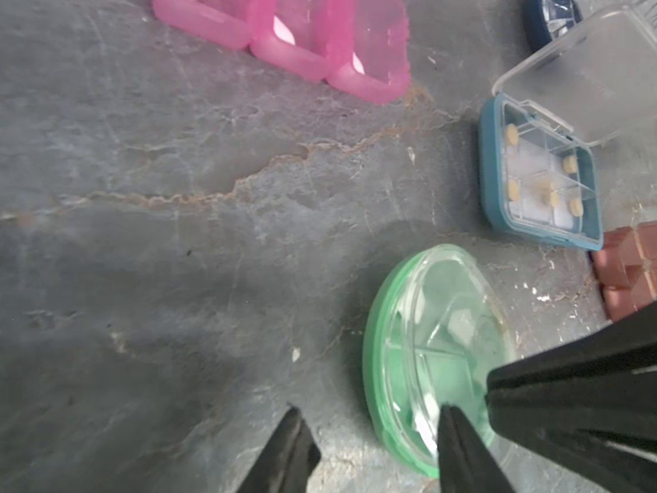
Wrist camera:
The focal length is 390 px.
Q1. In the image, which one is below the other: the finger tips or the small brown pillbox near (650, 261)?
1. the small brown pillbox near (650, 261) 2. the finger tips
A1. 2

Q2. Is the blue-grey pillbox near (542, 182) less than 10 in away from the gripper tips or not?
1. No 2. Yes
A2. 2

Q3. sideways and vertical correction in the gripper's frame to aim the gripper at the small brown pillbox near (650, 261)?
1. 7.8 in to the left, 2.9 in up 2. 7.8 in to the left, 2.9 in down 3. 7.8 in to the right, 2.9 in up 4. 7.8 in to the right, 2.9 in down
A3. 4

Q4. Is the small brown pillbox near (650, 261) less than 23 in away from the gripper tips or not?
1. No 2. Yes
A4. 2

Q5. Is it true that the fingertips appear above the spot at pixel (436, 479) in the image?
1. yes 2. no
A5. 1

